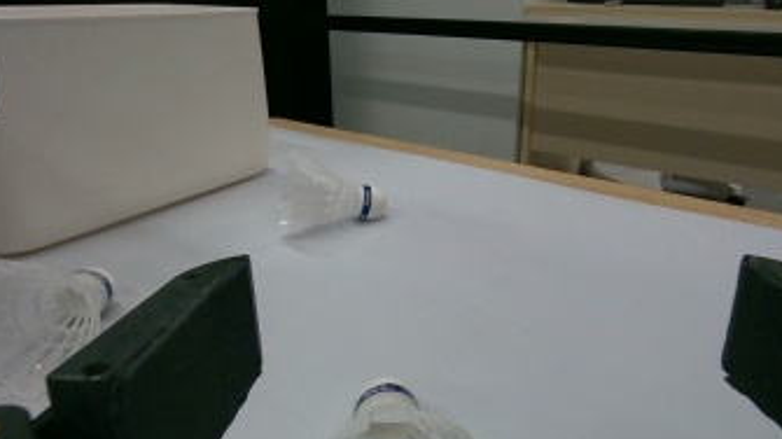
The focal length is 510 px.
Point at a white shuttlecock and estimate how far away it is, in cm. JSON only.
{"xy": [323, 201], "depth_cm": 38.2}
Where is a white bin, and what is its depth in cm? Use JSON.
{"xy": [124, 129], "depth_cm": 36.4}
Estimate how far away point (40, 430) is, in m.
0.058
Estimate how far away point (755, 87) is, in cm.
125.0
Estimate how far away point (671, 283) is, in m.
0.313
